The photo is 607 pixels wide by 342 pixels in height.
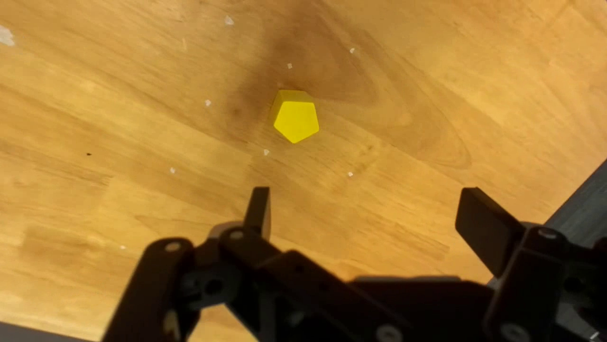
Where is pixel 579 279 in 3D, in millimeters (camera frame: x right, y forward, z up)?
(89, 113, -35)

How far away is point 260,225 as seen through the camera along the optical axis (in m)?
0.124

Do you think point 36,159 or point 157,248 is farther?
point 36,159

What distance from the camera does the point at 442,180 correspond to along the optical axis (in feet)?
1.392

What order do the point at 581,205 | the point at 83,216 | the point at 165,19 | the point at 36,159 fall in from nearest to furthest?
the point at 165,19, the point at 36,159, the point at 83,216, the point at 581,205

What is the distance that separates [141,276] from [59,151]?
31.3 cm

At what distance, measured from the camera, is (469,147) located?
409mm

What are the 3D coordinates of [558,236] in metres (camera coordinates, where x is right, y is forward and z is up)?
(0.084, 0.115, -0.021)

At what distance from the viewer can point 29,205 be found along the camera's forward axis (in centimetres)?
35.5

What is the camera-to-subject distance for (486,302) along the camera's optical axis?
0.283 ft

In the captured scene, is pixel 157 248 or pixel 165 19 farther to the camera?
pixel 165 19

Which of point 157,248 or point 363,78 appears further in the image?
point 363,78

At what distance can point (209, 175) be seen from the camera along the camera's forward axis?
0.375 m

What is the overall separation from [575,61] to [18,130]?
0.568 metres

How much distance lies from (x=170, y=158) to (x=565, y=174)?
0.481 meters

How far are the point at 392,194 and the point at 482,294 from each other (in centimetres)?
33.7

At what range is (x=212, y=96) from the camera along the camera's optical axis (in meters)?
0.338

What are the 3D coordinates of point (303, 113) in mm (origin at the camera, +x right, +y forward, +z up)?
(-2, 334, 56)

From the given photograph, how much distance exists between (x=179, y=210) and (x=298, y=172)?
13.8 cm

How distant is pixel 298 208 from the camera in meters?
0.410

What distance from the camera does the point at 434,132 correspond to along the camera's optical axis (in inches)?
15.45

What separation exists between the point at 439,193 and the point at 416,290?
1.203 feet

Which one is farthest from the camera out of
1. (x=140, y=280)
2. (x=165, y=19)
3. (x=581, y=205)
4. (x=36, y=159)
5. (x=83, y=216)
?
(x=581, y=205)
